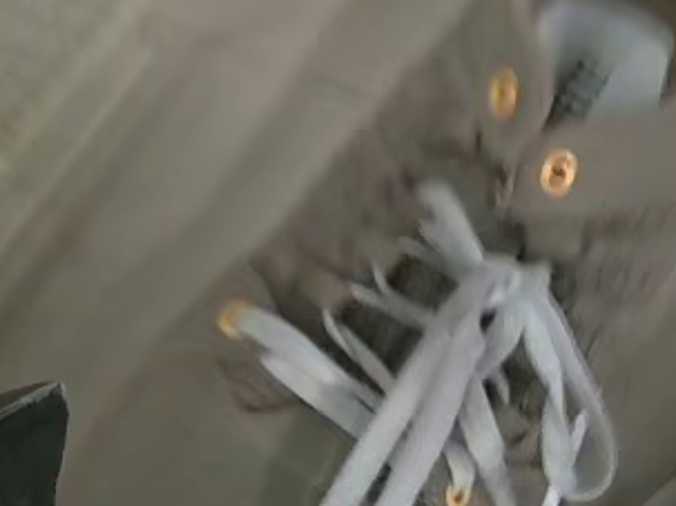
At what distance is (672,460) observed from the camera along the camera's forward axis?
21.5 cm

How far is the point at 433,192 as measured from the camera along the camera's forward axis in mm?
193

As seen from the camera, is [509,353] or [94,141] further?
[94,141]

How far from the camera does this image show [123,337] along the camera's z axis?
0.234m

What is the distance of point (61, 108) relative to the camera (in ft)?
0.887

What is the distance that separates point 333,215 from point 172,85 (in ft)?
0.352

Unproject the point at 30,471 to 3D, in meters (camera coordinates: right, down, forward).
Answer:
(-0.032, 0.022, 0.087)

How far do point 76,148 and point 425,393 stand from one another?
0.146 meters

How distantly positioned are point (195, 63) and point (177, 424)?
0.417 ft

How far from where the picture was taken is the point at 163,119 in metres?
0.275

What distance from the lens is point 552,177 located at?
0.647ft

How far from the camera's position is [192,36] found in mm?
291

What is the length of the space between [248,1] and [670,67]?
0.470ft

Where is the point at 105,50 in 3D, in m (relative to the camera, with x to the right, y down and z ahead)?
(-0.075, -0.065, 0.283)

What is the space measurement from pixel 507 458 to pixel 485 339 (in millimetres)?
28

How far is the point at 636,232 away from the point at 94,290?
143 mm

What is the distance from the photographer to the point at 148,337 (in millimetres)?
235

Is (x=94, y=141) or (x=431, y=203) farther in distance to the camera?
(x=94, y=141)

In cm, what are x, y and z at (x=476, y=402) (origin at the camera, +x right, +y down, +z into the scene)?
(2.8, 3.0, 17.5)

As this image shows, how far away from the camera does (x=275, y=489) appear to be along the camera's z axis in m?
0.202

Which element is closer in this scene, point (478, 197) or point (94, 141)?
point (478, 197)
